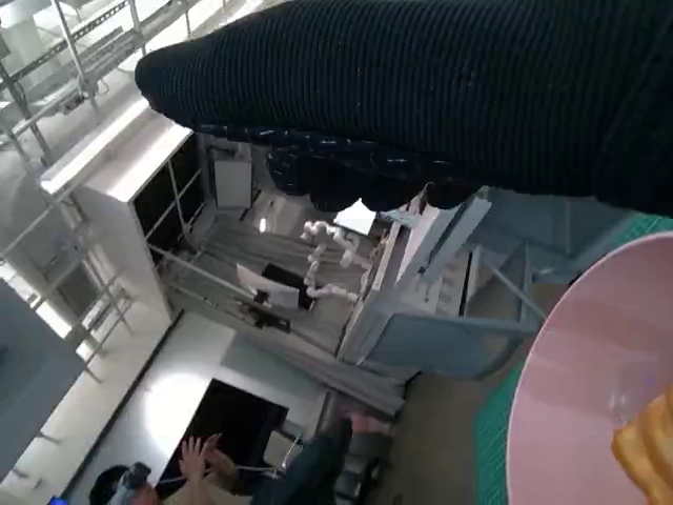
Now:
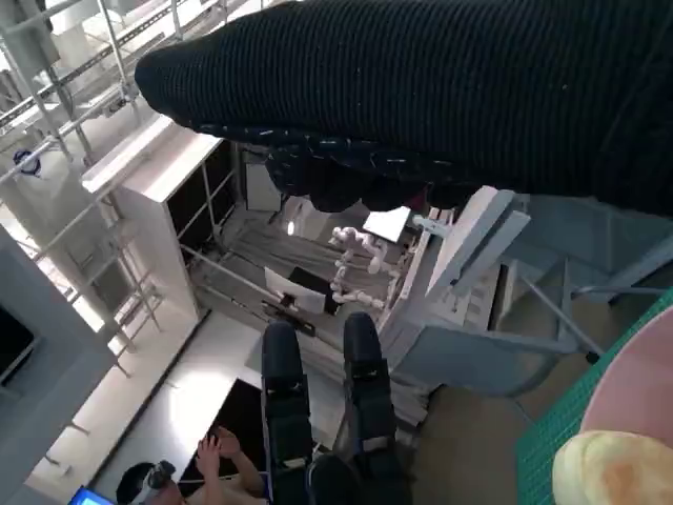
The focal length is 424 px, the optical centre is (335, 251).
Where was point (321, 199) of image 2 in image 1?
on the gripper
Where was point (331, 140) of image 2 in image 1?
on the gripper
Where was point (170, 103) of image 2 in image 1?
on the gripper
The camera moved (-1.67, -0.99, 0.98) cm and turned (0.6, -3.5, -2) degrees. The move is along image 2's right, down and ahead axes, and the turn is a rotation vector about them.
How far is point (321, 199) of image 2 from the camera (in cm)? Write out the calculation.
Match in image 1: it moves with the camera, so can't triangulate
Depth by eye ≈ 14.0 cm
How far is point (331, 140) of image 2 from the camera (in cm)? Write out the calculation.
Match in image 1: it moves with the camera, so can't triangulate
Depth by eye ≈ 8.7 cm
